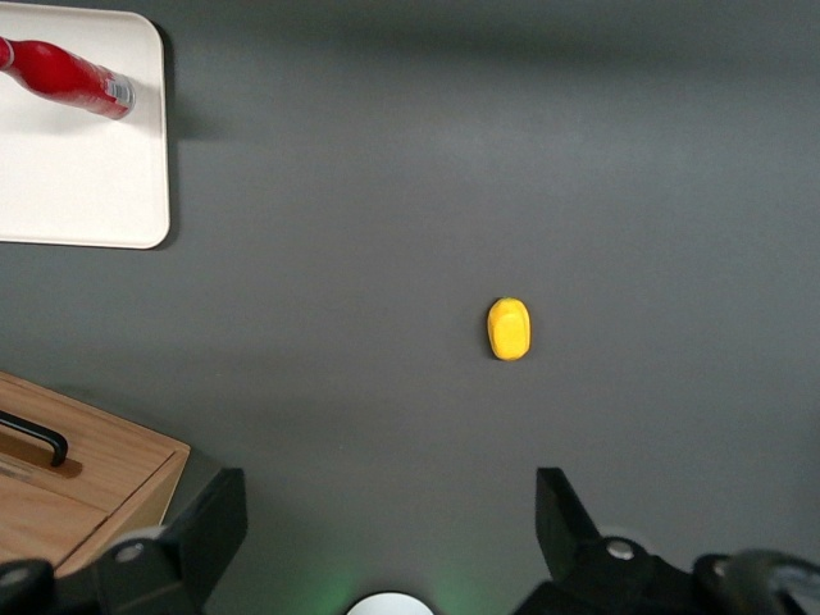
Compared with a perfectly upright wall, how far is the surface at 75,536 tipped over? 1°
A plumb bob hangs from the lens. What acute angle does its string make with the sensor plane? 78°
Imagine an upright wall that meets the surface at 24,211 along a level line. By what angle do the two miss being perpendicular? 1°
